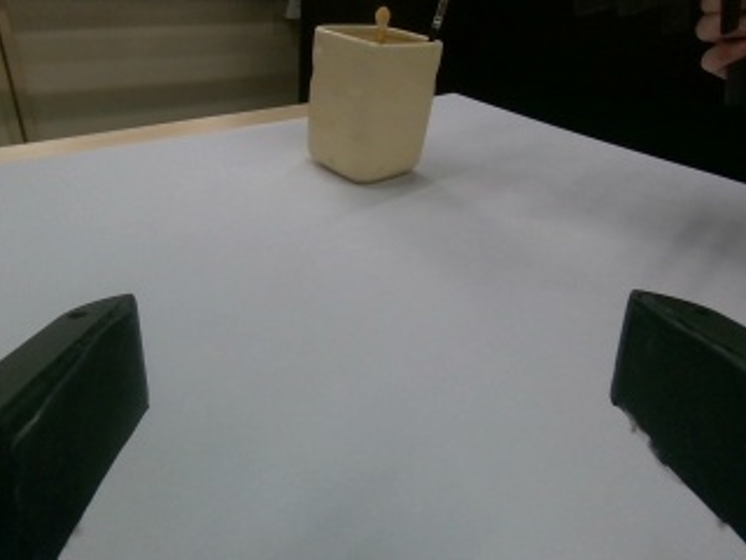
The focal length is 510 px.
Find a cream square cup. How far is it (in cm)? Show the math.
Pixel: (371, 101)
Opposite edges: (365, 181), (378, 44)
Span in pixels = sqrt((378 - 365)^2 + (181 - 44)^2) = 138 px
True span: about 10.3 cm
Distance from the camera = focal length * true span / span in pixels = 510 * 10.3 / 138 = 38.1 cm
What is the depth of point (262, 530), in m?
0.170
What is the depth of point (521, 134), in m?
0.591
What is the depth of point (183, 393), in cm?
21.6
